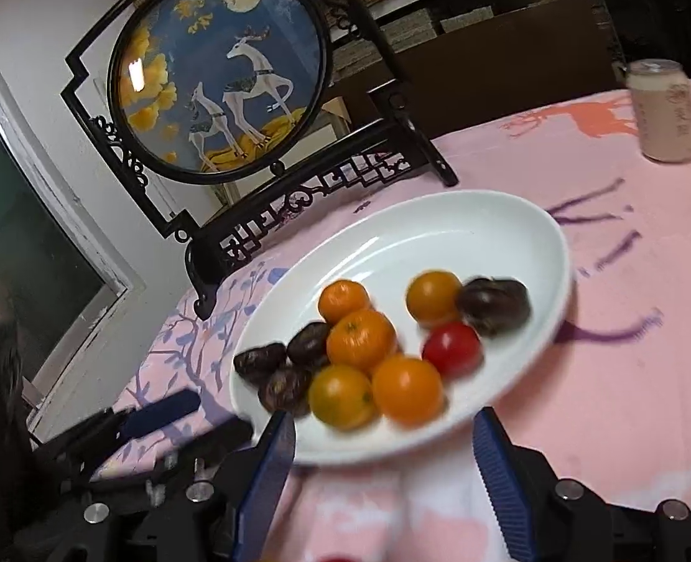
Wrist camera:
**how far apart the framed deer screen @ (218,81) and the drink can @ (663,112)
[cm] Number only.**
49.2

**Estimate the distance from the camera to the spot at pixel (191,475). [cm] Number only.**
14.7

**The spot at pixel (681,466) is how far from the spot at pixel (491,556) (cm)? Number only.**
9.4

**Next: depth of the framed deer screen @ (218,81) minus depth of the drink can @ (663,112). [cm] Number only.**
21.2

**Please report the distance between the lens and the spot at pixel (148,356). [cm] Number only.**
51.7

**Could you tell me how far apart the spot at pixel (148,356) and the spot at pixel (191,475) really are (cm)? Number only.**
43.6

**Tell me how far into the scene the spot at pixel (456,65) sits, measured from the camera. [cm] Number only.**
96.4

